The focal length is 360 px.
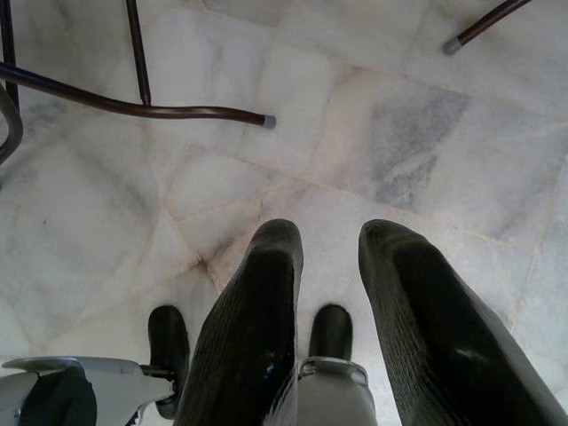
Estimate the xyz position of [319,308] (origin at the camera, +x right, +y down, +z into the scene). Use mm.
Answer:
(60, 178, 632)

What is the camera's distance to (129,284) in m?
0.68

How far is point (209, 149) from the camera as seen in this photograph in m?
0.71

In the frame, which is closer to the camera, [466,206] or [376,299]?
[376,299]

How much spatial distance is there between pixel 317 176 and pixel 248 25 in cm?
35.9

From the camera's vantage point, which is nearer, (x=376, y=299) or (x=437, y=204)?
(x=376, y=299)

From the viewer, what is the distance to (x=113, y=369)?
40.8 centimetres

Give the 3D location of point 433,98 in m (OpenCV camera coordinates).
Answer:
(0.279, -0.204, 0.668)

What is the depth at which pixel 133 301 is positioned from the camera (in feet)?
2.22

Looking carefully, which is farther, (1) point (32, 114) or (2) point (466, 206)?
(1) point (32, 114)

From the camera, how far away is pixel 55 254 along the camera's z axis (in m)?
0.71

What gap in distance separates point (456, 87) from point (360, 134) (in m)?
0.20

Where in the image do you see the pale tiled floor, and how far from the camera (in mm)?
[399,133], 666 mm

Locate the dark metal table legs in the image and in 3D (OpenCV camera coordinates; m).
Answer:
(145,112), at (-0.229, -0.156, 0.582)

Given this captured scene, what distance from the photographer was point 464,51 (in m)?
0.68

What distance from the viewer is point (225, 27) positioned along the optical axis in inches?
29.67

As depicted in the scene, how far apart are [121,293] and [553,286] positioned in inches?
30.14

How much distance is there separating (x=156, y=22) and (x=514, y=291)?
891mm

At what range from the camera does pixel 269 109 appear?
71.0 centimetres
